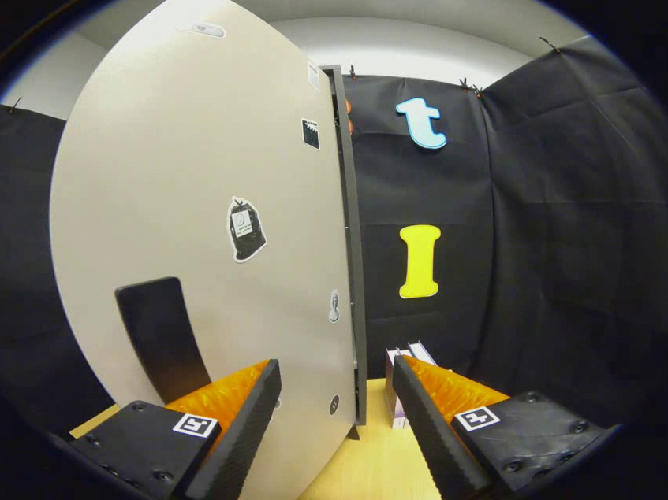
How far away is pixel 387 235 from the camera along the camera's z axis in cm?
89.0

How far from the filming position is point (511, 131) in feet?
2.468

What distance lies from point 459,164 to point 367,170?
0.382 m

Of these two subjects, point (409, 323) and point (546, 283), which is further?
point (409, 323)

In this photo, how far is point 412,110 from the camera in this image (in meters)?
0.869

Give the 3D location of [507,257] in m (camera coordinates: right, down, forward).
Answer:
(0.672, 0.034, 0.842)

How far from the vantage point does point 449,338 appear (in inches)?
36.15

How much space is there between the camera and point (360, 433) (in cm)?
49.4

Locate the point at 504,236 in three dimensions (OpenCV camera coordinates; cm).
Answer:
(66.7, -6.2, 85.7)

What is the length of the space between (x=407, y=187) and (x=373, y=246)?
274 mm

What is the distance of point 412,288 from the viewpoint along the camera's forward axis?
0.902 m

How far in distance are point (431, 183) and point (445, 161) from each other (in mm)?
129

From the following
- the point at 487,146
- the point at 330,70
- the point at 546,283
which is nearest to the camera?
the point at 330,70

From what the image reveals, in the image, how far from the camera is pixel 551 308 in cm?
62.4

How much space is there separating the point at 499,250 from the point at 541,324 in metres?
0.380

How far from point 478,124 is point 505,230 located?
1.811 ft

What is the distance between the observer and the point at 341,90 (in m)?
0.364

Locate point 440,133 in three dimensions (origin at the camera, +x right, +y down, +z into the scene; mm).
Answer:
(428, -539, 880)

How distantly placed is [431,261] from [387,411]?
607mm

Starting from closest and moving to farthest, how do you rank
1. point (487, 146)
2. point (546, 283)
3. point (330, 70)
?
point (330, 70)
point (546, 283)
point (487, 146)

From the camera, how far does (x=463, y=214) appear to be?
89.4cm

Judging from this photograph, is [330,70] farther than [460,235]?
No
